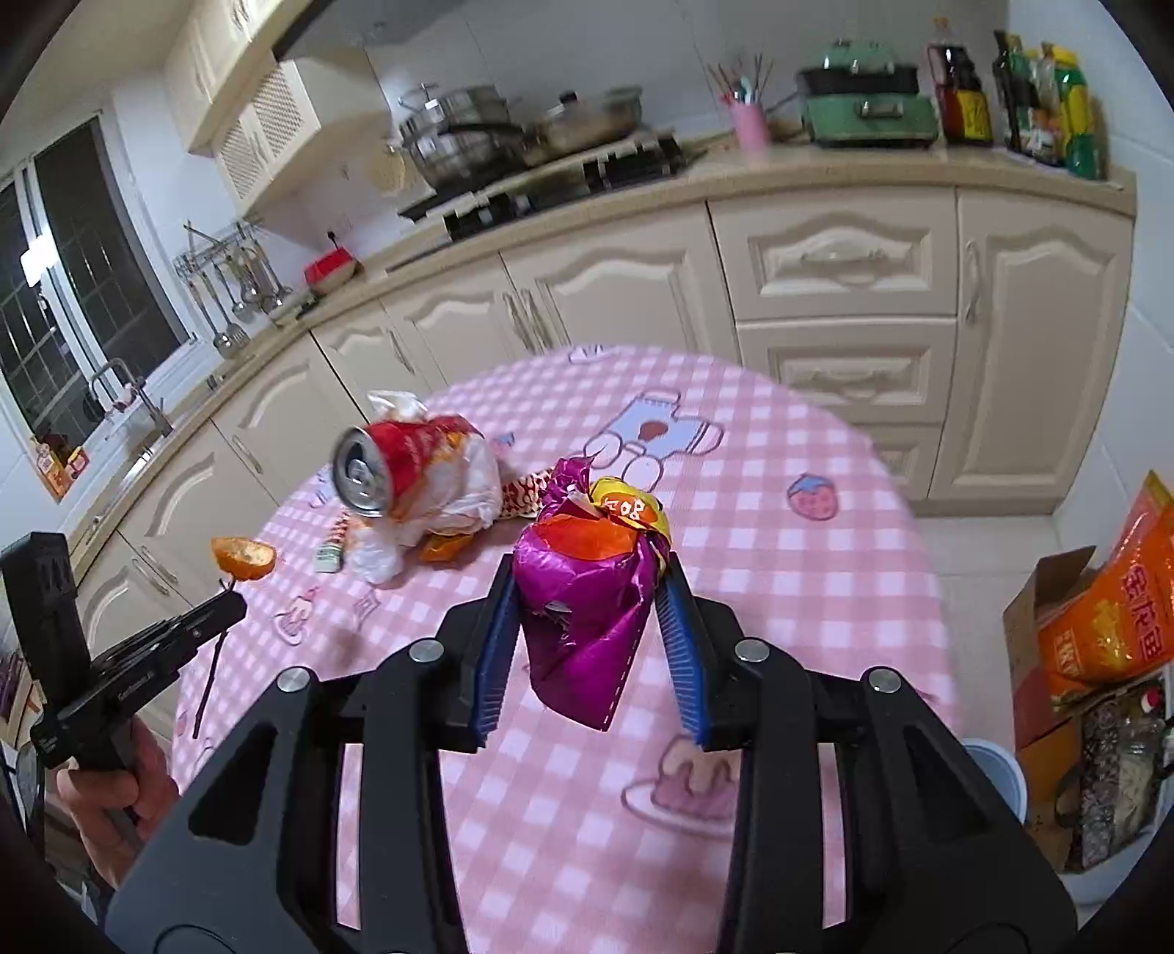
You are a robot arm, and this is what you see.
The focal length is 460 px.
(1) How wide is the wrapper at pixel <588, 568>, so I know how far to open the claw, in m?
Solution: 0.035 m
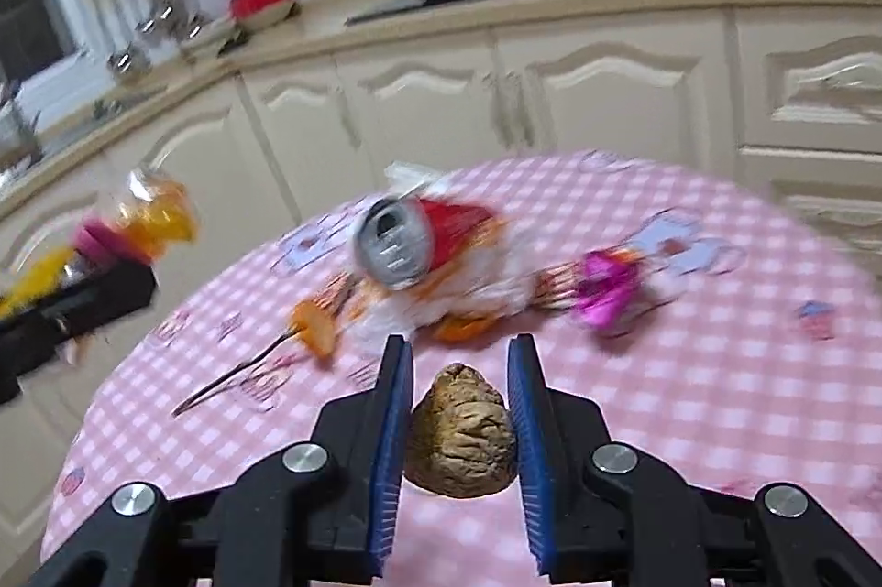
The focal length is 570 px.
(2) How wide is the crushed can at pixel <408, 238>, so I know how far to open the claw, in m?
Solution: 0.048 m
